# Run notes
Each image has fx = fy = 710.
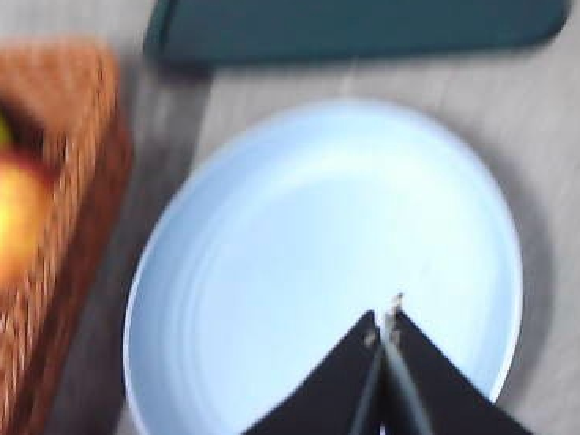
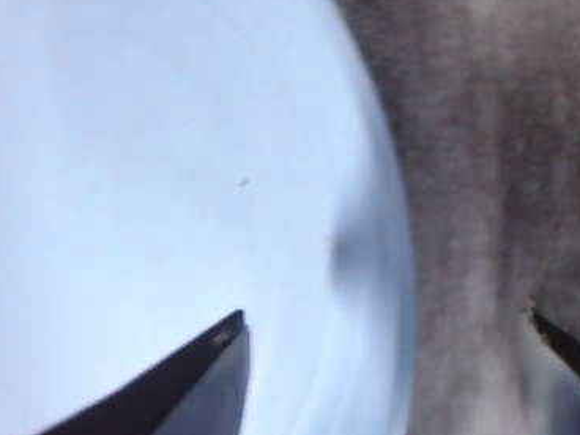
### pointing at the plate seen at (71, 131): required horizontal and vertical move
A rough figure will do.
left by 3 inches, up by 1 inch

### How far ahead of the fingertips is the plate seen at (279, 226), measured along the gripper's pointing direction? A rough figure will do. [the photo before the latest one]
about 10 inches

